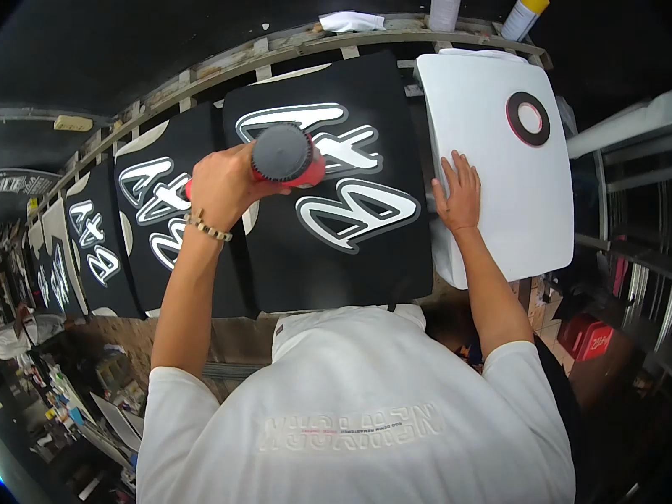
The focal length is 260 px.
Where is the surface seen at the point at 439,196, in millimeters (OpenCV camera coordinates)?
(210, -112, 486)

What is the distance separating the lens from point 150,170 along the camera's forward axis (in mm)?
562

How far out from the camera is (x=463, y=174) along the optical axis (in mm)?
465

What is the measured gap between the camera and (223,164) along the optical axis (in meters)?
0.268

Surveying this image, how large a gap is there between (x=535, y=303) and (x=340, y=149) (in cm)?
162.5

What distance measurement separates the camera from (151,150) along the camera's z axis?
1.811 ft

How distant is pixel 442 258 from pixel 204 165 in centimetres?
54.2

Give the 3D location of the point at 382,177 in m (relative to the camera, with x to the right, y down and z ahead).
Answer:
(0.098, -0.155, 0.519)

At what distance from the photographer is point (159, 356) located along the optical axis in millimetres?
283

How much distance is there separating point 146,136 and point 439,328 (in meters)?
1.266

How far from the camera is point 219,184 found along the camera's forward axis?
0.273m

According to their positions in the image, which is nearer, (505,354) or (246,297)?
(505,354)

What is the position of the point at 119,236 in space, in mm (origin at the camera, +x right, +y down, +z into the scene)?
(-689, -51, 611)

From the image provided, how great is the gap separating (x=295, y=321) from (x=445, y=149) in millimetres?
518

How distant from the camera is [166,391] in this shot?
23.3cm

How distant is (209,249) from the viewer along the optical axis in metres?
0.286

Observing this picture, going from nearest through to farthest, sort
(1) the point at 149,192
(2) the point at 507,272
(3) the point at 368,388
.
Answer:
(3) the point at 368,388
(2) the point at 507,272
(1) the point at 149,192

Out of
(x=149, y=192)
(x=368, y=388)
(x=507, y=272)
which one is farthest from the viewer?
(x=149, y=192)

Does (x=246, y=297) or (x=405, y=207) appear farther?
(x=246, y=297)

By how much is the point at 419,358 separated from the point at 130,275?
2.747 ft

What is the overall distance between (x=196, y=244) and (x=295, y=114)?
0.378m

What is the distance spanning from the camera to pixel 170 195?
0.568 meters

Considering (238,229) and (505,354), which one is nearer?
(505,354)
